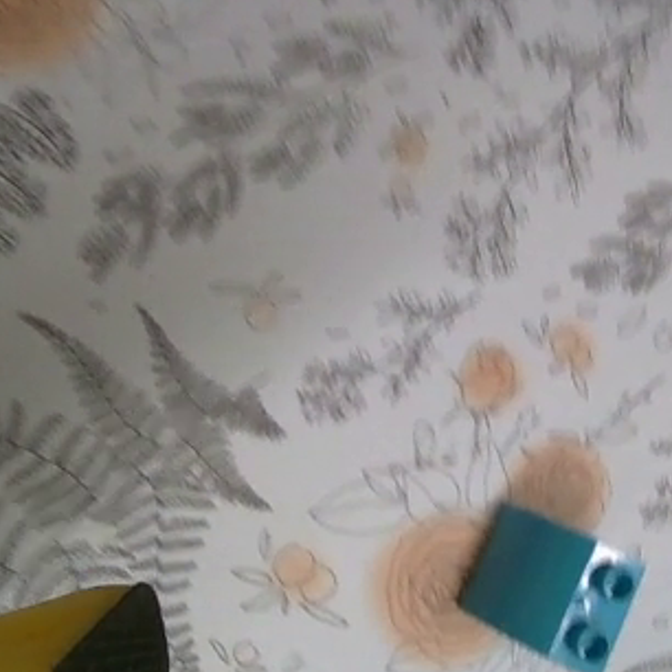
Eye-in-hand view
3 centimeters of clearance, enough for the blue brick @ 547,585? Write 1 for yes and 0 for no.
0
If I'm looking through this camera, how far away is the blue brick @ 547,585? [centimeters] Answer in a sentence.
The distance from the camera to the blue brick @ 547,585 is 22 centimeters.
